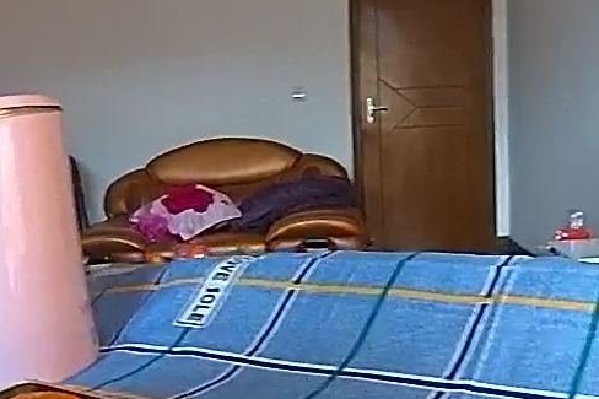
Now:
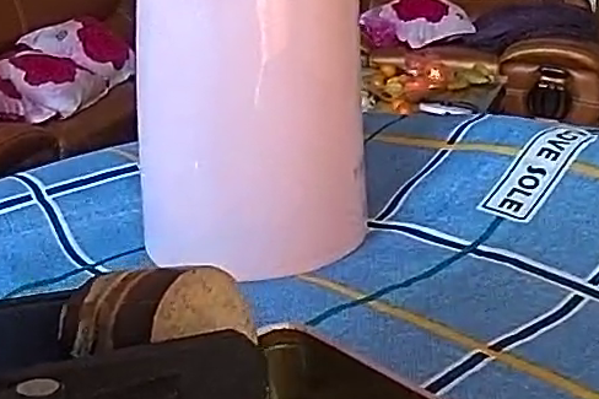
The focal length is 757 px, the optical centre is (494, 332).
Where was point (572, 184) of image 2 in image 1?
[237, 293]
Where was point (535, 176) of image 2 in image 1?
[212, 293]
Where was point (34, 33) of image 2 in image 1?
out of view
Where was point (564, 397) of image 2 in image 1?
out of view
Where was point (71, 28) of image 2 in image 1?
out of view
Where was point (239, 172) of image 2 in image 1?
out of view
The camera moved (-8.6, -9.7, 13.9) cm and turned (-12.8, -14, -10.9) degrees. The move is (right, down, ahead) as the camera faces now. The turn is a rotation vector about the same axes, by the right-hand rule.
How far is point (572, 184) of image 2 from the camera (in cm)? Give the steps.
Same point in image 1: (237, 293)
Lens distortion: too large to triangulate
Depth by eye: about 43.9 cm
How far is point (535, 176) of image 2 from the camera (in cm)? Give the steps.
Same point in image 1: (212, 293)
Lens distortion: too large to triangulate
Depth by eye: about 45.2 cm
